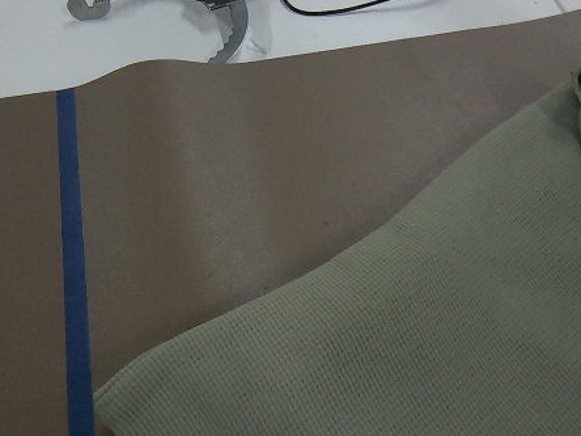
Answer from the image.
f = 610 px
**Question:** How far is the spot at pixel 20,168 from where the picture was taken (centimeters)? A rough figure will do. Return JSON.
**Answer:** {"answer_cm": 32}

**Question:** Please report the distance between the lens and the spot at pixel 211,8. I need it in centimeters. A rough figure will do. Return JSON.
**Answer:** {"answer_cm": 51}

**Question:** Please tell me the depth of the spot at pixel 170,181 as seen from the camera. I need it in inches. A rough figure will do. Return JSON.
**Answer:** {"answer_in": 12}

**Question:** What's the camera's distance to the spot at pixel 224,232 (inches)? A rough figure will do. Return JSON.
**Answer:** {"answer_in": 12}

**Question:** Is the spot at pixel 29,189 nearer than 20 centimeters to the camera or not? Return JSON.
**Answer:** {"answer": false}

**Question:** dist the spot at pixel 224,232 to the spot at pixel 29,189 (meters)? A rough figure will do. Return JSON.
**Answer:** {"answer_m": 0.10}

